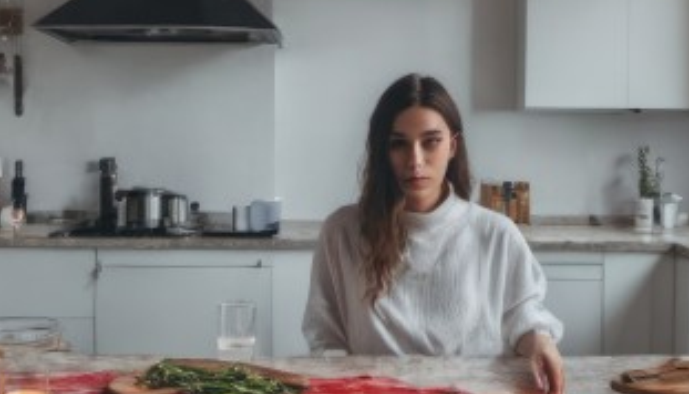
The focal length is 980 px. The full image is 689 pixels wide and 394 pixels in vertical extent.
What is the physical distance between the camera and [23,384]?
1.43 m

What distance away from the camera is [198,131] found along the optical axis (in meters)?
4.37

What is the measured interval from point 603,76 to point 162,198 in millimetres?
1917

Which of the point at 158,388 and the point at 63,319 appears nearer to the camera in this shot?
the point at 158,388

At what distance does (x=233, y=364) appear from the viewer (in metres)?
1.76

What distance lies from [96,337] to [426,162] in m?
2.13

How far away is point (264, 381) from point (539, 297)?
788mm

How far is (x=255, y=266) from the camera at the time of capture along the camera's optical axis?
12.6ft

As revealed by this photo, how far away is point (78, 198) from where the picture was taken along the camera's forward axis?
14.4 ft

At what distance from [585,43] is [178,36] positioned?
5.63ft

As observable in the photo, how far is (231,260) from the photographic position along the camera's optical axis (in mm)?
3832

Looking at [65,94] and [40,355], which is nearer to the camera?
[40,355]

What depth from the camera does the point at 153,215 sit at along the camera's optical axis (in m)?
4.10

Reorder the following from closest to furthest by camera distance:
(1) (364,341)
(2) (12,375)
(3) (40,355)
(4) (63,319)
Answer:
1. (2) (12,375)
2. (3) (40,355)
3. (1) (364,341)
4. (4) (63,319)

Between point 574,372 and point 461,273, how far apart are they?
1.42ft

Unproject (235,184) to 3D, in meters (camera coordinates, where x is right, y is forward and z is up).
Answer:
(-0.48, 4.38, 0.05)

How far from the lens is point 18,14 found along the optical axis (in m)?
4.31

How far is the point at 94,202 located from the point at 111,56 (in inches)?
25.7

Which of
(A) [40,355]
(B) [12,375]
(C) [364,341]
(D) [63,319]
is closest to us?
(B) [12,375]

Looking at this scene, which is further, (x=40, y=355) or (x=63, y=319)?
(x=63, y=319)

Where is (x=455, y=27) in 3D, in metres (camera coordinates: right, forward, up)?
(0.50, 4.38, 0.76)

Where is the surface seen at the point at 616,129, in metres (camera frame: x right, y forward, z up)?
(1.24, 4.43, 0.31)

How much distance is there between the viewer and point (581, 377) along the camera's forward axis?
5.79 ft
